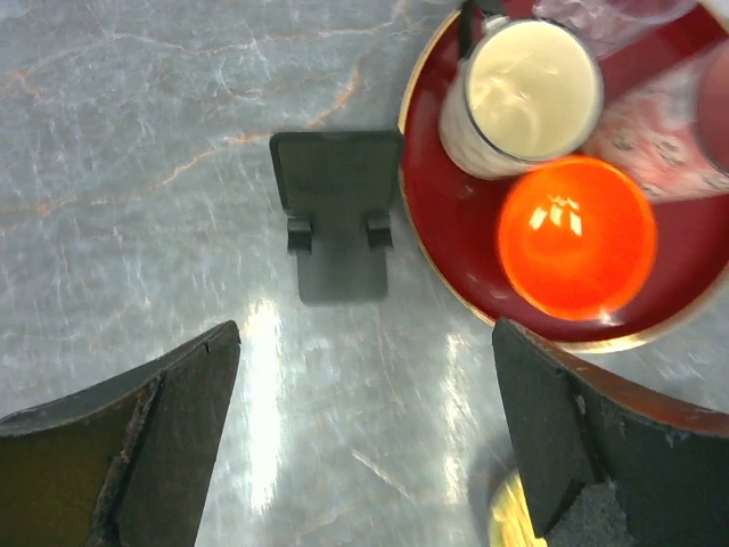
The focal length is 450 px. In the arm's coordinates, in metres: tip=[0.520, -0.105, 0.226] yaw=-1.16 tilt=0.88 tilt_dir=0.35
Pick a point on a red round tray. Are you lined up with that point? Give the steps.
Red round tray: pixel (426, 246)
Spot straight below the gripper: (352, 297)
Gap right in the image ≈ 0.056 m
Gap up in the image ≈ 0.039 m
Image right, in the arm's axes = (cos(yaw), sin(yaw)) = (cos(-1.16), sin(-1.16)) = (0.399, -0.917)
Image up, in the arm's axes = (-sin(yaw), cos(yaw)) = (0.917, 0.399)
Move = gap right * image right + gap up * image up = 0.056 * (0.399, -0.917) + 0.039 * (0.917, 0.399) = (0.058, -0.036) m
Goal = tip + move = (0.520, -0.105) + (0.058, -0.036) = (0.578, -0.141) m
Distance to move = sqrt(0.058^2 + (-0.036)^2) = 0.068 m
Lined up (within 0.02 m)? 0.068 >= 0.02, so no
